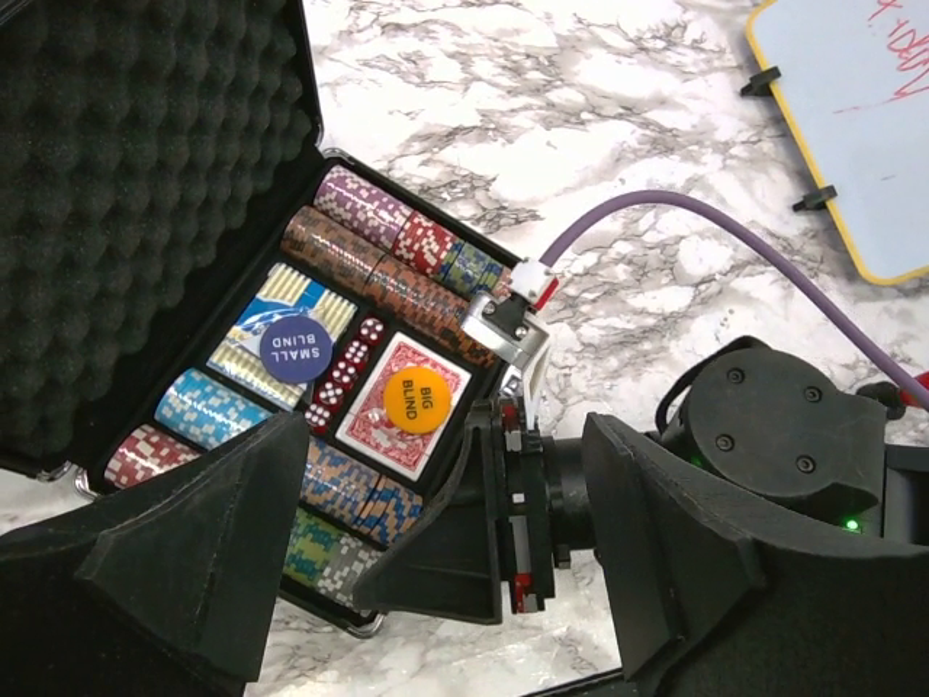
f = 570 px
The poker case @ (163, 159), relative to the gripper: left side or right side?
left
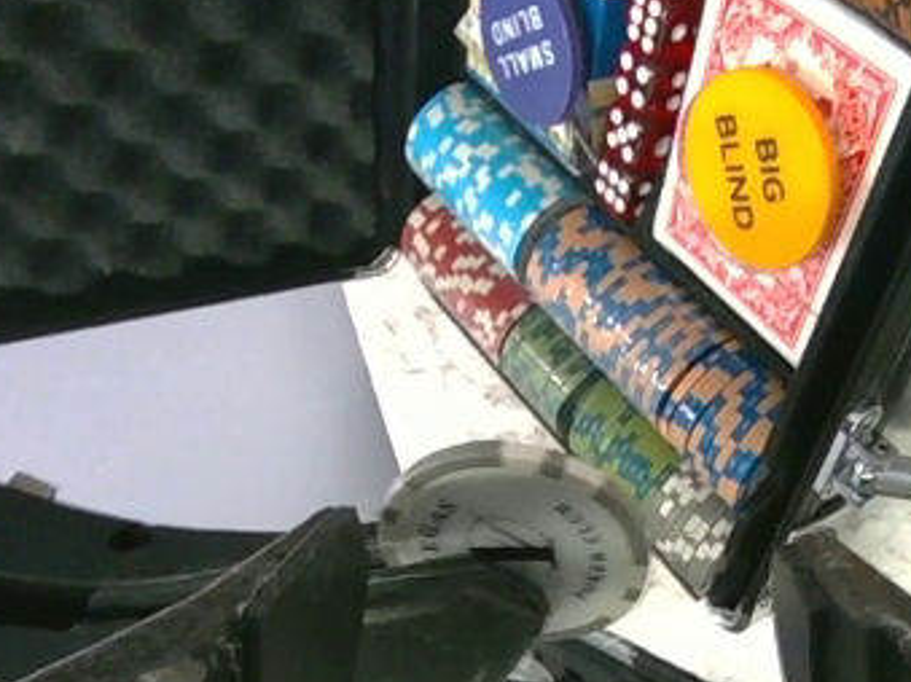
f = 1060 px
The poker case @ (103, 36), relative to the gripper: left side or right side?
left
